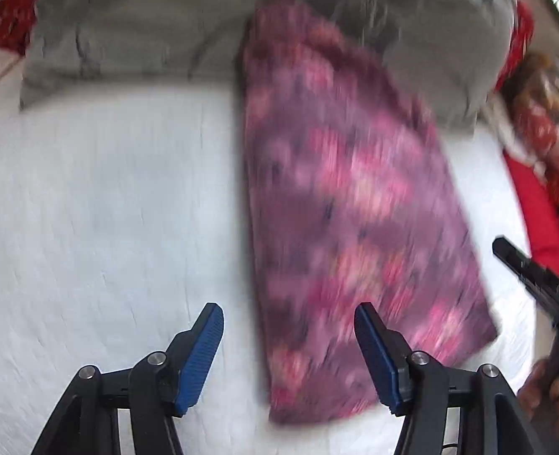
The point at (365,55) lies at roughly 23 cm from the camera.
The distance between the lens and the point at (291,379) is 14 cm.
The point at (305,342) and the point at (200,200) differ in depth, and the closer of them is the point at (305,342).
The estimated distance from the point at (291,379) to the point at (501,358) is 29 cm.
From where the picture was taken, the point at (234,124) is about 25 cm away.
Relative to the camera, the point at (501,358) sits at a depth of 20 cm.
